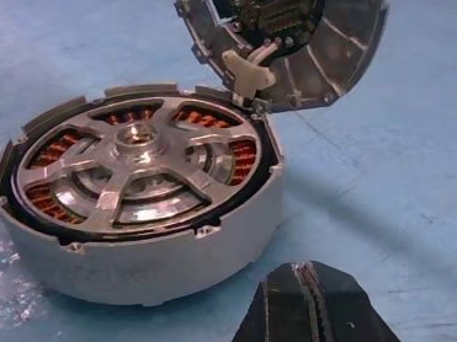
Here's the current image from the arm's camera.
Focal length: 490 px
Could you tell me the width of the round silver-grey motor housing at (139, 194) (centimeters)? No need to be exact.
Best guess: 9 centimeters.
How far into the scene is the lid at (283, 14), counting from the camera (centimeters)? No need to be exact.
16 centimeters from the camera.
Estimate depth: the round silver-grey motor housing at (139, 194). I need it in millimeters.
The round silver-grey motor housing at (139, 194) sits about 155 millimeters away.
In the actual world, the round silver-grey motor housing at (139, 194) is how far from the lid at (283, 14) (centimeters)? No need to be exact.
Approximately 8 centimeters.
